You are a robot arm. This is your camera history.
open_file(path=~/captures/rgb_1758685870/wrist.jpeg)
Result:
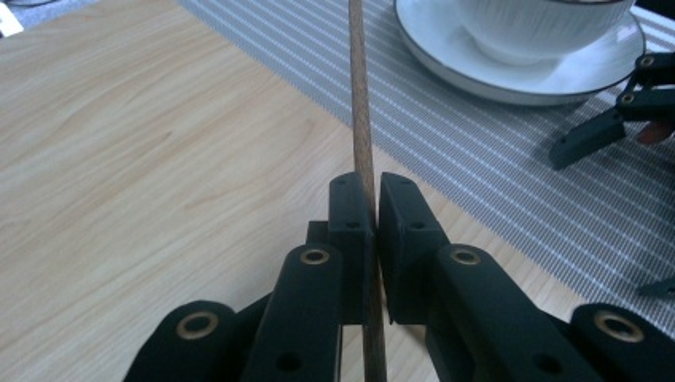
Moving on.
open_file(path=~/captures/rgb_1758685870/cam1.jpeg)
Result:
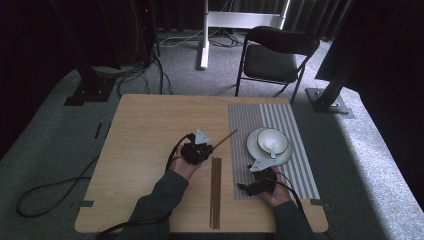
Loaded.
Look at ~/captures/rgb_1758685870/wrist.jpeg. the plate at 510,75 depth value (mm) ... 251
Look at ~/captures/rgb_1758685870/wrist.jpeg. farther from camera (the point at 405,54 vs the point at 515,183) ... point at 405,54
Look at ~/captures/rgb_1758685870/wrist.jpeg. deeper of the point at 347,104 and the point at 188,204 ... point at 347,104
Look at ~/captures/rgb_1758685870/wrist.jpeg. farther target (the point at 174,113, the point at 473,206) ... point at 174,113
